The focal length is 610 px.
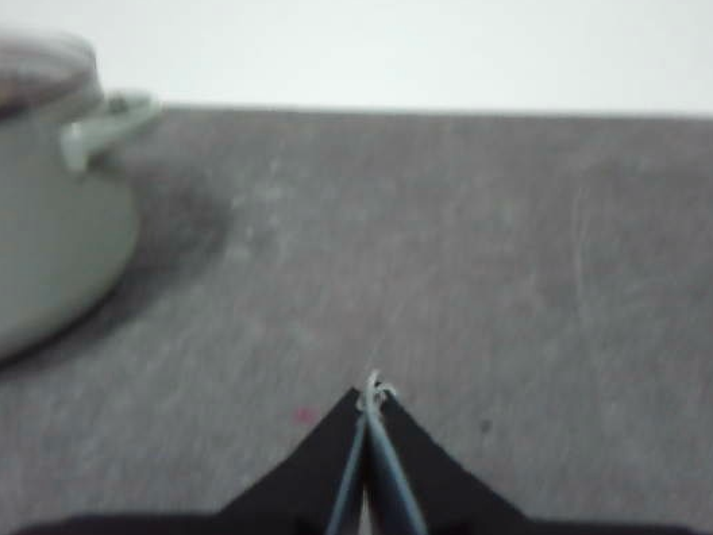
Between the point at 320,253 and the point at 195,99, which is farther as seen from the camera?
the point at 195,99

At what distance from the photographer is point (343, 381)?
322 mm

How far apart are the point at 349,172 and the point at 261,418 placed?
31.9cm

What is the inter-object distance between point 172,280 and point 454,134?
1.226ft

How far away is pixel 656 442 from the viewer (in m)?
0.282

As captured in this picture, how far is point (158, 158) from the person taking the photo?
0.598m

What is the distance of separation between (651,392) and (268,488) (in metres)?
0.280

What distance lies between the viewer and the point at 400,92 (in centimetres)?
73.1

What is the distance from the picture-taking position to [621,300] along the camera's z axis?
1.255 feet

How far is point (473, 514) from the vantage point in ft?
0.262

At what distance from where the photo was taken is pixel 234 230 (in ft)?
1.546

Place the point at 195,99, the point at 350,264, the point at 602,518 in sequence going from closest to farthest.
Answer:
the point at 602,518 < the point at 350,264 < the point at 195,99

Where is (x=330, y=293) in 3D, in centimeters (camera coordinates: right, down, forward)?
(-1.7, 1.7, 39.5)

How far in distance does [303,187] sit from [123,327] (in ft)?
0.746

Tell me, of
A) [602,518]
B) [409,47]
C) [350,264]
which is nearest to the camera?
[602,518]

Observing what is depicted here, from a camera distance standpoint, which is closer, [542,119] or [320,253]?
[320,253]

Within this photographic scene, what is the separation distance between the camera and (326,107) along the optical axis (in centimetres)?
74.9

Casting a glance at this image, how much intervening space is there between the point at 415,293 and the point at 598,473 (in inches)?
6.42

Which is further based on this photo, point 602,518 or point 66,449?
point 66,449

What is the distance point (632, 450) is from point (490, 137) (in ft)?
1.433

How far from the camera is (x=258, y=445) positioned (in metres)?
0.284

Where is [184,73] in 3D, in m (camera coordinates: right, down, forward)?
(-0.204, -0.231, 0.740)

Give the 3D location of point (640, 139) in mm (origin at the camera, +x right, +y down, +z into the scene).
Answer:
(300, -135, 641)
